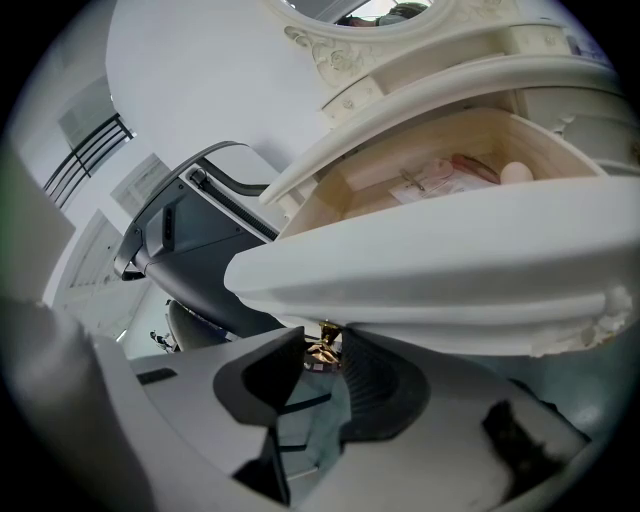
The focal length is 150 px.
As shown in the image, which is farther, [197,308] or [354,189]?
[197,308]

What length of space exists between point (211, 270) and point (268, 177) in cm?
42.0

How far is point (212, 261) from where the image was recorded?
40.0 centimetres

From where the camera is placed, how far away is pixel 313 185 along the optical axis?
0.982ft

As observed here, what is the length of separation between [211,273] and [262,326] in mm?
251

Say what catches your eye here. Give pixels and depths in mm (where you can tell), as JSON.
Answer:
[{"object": "drawer", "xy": [430, 271]}, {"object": "small brass handle", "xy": [320, 355], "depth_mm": 97}]

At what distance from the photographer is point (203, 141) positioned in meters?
0.755

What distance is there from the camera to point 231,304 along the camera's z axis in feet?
1.420

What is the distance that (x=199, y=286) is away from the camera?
378mm

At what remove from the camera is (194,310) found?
0.396 m

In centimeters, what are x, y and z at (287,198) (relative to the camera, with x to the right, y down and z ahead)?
(-8.4, -14.1, 33.8)

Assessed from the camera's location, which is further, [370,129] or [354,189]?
[354,189]

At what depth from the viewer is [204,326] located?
44.9 centimetres

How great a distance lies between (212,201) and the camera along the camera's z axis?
1.328ft

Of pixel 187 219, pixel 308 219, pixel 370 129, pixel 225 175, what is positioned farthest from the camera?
pixel 225 175

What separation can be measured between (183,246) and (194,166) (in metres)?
0.270

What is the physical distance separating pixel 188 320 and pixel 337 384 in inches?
28.79

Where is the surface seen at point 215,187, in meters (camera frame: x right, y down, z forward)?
(-0.356, -0.234, 0.411)
